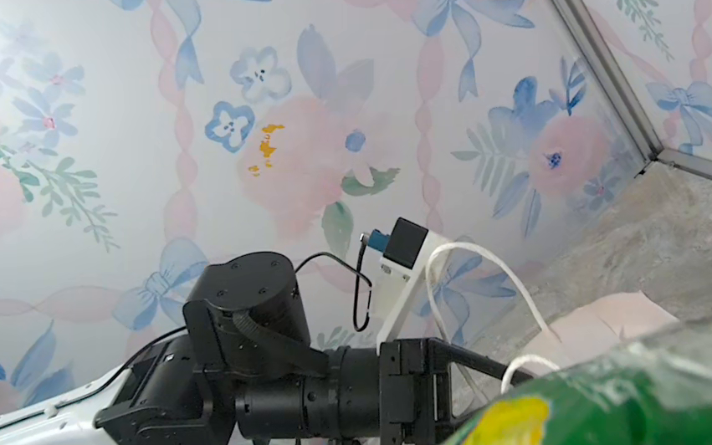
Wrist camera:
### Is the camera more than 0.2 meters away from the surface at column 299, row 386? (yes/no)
Yes.

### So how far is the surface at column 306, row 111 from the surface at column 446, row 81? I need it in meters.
0.205

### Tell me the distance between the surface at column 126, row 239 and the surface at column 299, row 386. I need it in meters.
0.476

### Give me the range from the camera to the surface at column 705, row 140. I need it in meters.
0.743

